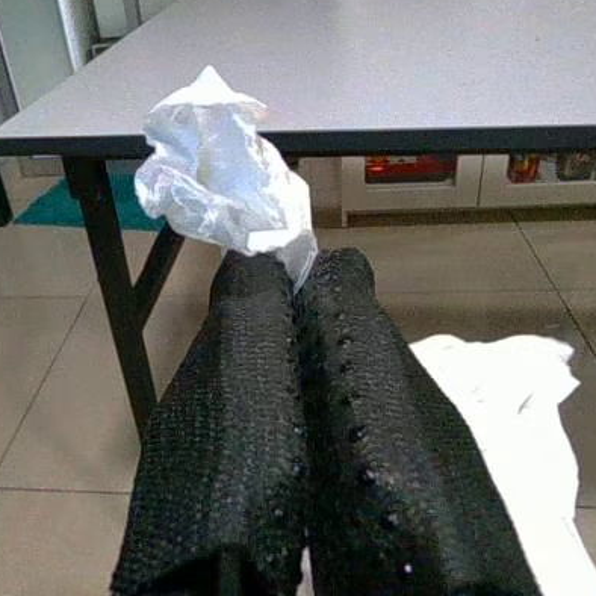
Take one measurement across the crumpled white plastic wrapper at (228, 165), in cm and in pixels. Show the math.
Real size ≈ 3.1 cm
Opposite edges: (144, 127), (310, 203)
Size in pixels = √((310 − 144)² + (203 − 127)²) = 183 px
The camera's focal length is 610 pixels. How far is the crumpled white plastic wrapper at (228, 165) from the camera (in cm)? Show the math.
Distance from the camera = focal length × real size ÷ size in pixels = 610 × 3.1 ÷ 183 = 10.3 cm
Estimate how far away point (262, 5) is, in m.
0.872
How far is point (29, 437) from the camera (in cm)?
110.8
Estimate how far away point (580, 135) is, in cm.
44.4
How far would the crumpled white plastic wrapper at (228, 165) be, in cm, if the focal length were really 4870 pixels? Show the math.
Distance from the camera = focal length × real size ÷ size in pixels = 4870 × 3.1 ÷ 183 = 82.5 cm
